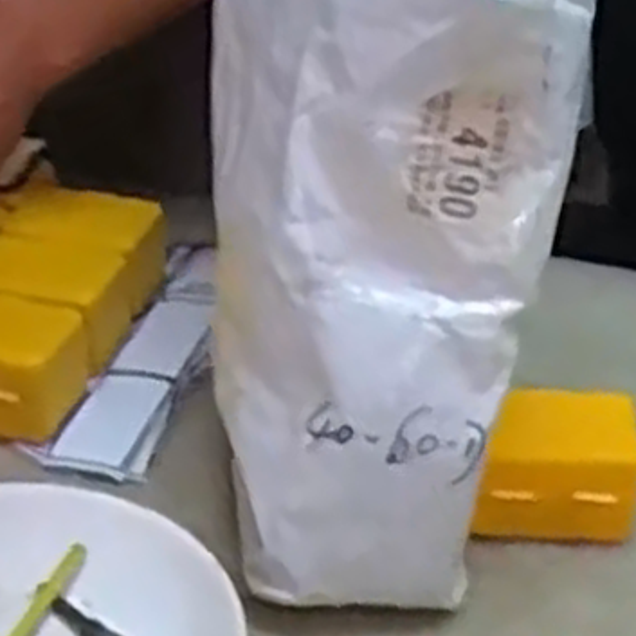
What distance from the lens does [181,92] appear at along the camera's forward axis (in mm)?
780

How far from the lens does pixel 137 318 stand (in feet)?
2.476

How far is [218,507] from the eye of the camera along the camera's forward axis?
0.661m

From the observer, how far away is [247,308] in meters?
0.569

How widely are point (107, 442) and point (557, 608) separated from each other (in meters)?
0.236

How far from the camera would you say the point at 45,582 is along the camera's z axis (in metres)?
0.582

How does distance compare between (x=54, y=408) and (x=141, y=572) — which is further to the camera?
(x=54, y=408)

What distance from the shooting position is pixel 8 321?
674 millimetres

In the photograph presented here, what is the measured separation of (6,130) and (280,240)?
23.3 cm

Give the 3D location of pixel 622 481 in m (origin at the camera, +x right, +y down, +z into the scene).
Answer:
(0.138, 0.074, 0.608)

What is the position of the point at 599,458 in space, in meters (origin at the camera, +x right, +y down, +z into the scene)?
(0.126, 0.063, 0.603)

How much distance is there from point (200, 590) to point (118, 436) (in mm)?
136

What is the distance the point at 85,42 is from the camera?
0.705m

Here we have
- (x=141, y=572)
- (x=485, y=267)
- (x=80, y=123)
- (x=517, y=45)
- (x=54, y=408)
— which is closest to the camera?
(x=517, y=45)

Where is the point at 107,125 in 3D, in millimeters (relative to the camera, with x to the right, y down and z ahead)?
(-121, -111, 787)

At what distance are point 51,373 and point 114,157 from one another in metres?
0.195

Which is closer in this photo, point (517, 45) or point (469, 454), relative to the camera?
point (517, 45)

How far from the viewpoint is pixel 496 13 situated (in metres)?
0.469

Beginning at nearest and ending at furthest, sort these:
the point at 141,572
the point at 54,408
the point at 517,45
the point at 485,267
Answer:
the point at 517,45, the point at 485,267, the point at 141,572, the point at 54,408

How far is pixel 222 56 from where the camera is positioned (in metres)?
0.619

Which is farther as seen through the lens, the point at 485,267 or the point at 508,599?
the point at 508,599

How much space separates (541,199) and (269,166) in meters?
0.113

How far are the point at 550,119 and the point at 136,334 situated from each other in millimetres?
322
